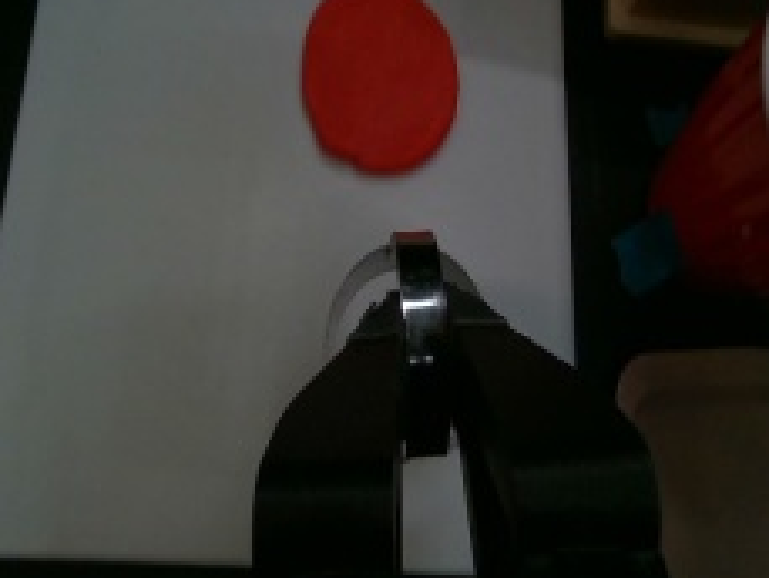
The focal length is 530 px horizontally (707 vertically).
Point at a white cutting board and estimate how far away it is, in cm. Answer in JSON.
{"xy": [176, 243], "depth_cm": 25.3}
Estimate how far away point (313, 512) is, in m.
0.071
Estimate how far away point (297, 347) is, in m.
0.246
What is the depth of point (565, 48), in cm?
28.6
